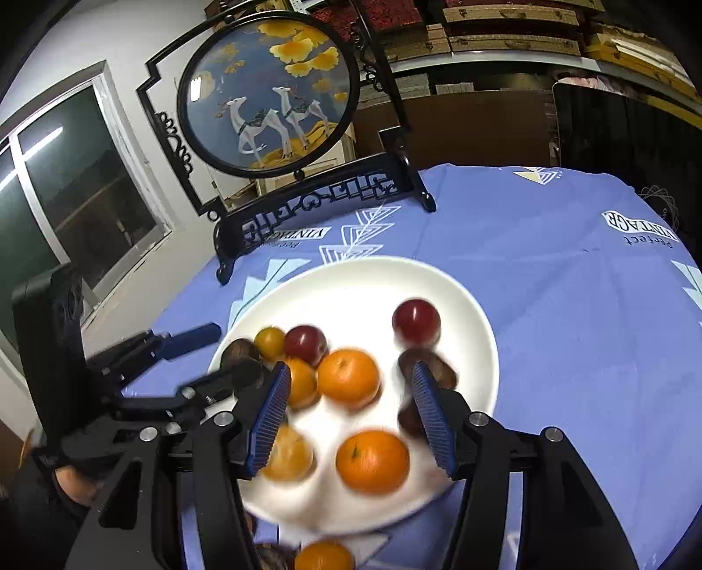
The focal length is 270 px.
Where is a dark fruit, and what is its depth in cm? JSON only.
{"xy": [415, 319], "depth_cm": 20.3}
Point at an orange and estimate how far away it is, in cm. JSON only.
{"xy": [374, 457], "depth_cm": 13.2}
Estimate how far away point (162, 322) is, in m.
0.420
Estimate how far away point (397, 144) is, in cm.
40.2
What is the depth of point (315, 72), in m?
0.309
